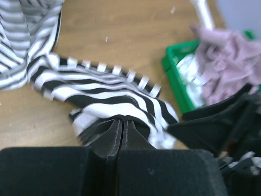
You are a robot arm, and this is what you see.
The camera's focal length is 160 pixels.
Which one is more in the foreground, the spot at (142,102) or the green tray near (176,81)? The spot at (142,102).
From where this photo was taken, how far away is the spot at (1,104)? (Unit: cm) Approx. 31.2 centimetres.
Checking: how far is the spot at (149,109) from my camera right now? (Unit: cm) Approx. 28.3 centimetres.
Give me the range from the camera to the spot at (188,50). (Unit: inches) Approx. 18.6 inches.
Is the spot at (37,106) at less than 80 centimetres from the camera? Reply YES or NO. YES.
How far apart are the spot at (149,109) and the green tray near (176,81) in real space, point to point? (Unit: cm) Approx. 17.0 centimetres.
